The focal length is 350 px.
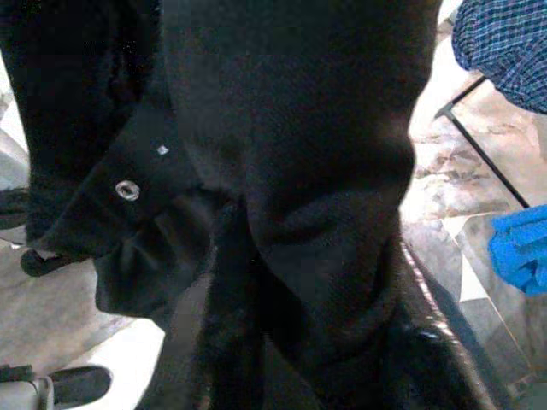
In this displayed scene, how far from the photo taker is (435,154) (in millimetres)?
1073

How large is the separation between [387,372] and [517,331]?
1098 millimetres

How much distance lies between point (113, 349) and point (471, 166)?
3.621ft

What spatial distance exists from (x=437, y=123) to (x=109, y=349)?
3.656 ft

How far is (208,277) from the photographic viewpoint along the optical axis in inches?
2.50

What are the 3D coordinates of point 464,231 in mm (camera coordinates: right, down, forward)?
(544, 89, 984)

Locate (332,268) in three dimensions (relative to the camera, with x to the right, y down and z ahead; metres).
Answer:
(0.009, 0.011, 0.056)

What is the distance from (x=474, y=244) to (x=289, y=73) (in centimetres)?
109.4

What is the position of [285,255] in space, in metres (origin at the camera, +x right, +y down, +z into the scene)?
(0.002, 0.010, 0.062)

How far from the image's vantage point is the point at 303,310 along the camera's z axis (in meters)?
0.063

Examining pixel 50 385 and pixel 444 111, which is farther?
pixel 444 111

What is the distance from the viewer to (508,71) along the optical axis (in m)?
0.678

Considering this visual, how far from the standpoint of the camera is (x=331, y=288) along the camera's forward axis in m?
0.057

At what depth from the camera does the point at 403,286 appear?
0.199 ft

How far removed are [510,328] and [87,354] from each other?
101.0 centimetres

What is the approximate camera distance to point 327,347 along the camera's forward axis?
0.061 meters

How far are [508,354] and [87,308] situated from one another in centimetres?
100.2

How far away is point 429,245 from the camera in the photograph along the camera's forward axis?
937 mm

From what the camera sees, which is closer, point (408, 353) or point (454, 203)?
point (408, 353)

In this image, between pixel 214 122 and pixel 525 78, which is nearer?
pixel 214 122

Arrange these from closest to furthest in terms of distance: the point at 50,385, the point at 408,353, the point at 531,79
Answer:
1. the point at 408,353
2. the point at 50,385
3. the point at 531,79

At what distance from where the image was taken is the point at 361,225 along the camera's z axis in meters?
0.055

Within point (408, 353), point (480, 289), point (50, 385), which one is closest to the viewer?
point (408, 353)
